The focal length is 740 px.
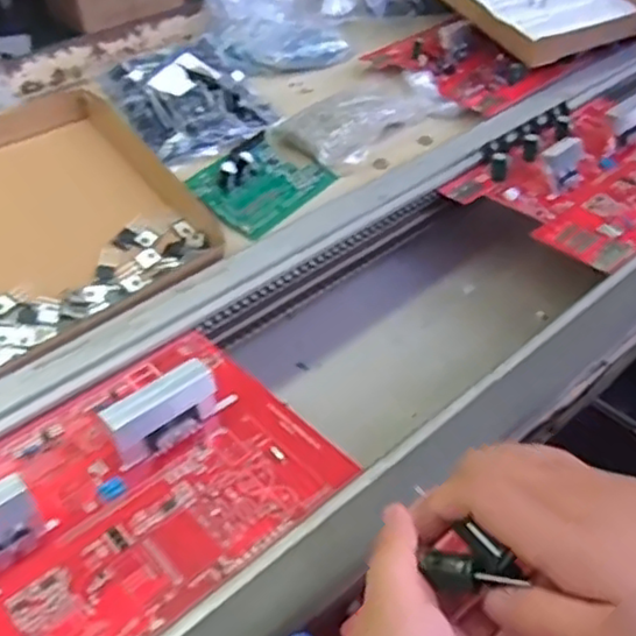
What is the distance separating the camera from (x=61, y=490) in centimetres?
49.5

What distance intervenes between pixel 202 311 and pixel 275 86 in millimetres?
416

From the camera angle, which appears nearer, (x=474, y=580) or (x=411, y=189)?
(x=474, y=580)

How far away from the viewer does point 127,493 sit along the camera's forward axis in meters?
0.49

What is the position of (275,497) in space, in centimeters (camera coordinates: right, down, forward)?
(-2.7, 11.6, 48.0)

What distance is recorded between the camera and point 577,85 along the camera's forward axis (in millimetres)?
939

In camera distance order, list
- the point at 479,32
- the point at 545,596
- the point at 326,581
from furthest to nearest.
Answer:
the point at 479,32 → the point at 326,581 → the point at 545,596

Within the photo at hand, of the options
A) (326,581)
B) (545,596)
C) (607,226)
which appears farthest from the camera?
(607,226)

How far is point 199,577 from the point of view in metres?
0.44

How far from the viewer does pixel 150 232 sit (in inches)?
26.95

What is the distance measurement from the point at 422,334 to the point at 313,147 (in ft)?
0.76

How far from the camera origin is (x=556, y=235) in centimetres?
68.2

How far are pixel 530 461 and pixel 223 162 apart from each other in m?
0.51

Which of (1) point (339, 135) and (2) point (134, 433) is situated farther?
(1) point (339, 135)

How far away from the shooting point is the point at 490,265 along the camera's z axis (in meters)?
0.78

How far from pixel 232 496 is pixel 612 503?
258mm

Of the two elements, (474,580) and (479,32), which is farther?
(479,32)

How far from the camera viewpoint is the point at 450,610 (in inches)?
12.19

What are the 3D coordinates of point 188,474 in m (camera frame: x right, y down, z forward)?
(-0.087, 0.105, 0.498)

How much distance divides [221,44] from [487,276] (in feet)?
1.50

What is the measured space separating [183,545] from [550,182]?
50.2cm

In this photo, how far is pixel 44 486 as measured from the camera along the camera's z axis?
50.1cm

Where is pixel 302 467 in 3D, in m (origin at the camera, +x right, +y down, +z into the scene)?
(-0.010, 0.100, 0.498)
